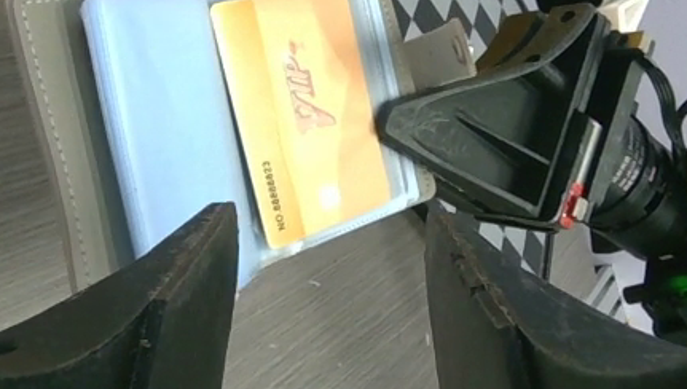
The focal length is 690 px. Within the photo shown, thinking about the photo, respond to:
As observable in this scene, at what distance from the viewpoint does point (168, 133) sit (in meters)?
0.196

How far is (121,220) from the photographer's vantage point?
0.612 feet

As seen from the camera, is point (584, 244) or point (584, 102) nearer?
point (584, 102)

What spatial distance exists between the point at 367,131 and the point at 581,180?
0.315 ft

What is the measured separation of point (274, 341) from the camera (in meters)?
0.379

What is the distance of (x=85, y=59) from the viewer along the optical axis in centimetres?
18.1

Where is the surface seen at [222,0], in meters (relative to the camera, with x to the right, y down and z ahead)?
(-0.040, -0.064, 0.221)

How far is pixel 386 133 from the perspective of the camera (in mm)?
256

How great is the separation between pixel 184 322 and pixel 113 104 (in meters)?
0.100

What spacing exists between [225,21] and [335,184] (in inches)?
2.77

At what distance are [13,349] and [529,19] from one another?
293 millimetres

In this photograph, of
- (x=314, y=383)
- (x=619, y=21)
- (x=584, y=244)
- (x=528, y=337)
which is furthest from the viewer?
(x=584, y=244)

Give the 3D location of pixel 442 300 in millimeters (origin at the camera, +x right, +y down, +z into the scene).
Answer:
(17, 19, 124)

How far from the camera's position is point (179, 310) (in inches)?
3.80

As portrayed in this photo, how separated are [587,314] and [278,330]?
1.008ft

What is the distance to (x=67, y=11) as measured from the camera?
0.585 ft

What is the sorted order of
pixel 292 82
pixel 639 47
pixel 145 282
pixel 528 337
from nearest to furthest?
pixel 528 337, pixel 145 282, pixel 292 82, pixel 639 47

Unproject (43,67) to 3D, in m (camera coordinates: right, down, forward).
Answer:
(-0.077, -0.033, 0.174)

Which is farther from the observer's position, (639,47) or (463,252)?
(639,47)

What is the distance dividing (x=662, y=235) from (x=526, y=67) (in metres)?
0.128

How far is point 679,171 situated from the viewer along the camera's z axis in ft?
1.112

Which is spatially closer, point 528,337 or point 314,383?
point 528,337

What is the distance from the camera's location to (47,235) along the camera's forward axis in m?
0.286
